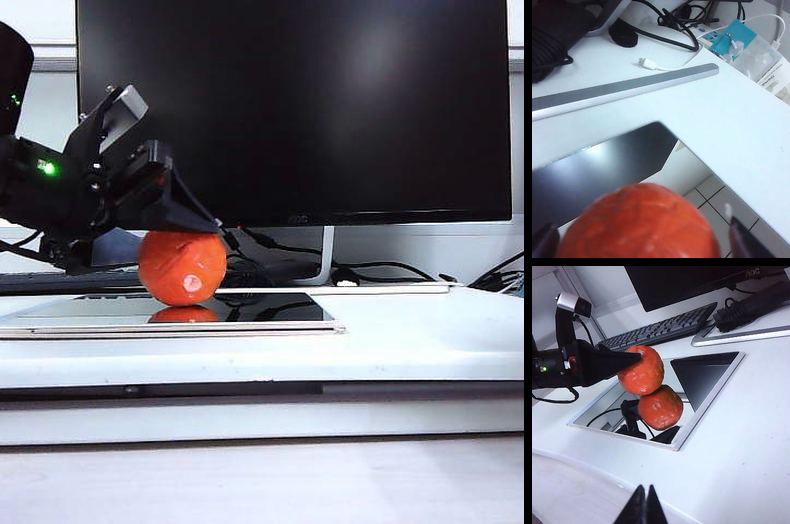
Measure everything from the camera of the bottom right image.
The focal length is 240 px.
I want to know how far the orange located at (642, 370) is from the camera.
(a) 1330 mm
(b) 346 mm
(c) 679 mm
(b)
Farther one, point (713, 420) or the keyboard located at (661, 327)?
(a) the keyboard located at (661, 327)
(b) point (713, 420)
(a)
Tell me the distance from the viewpoint to point (663, 452).
(a) 270 mm
(b) 555 mm
(a)
Depth to point (611, 425), please.
(a) 98 mm
(b) 368 mm
(c) 190 mm
(d) 715 mm
(b)
Say the depth of point (783, 349).
(a) 335 mm
(b) 158 mm
(a)
Tell me how much more distant point (683, 362) is than point (702, 463).
(a) 208 mm
(b) 105 mm
(a)
Depth of point (731, 356) from the viewer?
(a) 375 mm
(b) 171 mm
(a)
